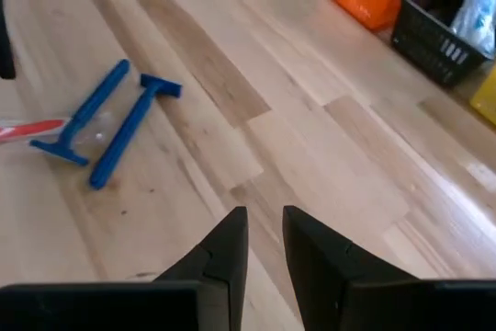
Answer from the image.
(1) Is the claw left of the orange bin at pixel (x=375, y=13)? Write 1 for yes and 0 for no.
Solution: 1
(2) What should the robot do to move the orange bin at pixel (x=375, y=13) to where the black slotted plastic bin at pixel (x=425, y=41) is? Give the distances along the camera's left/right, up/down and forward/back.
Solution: Right by 3.7 cm / down by 4.6 cm / back by 3.3 cm.
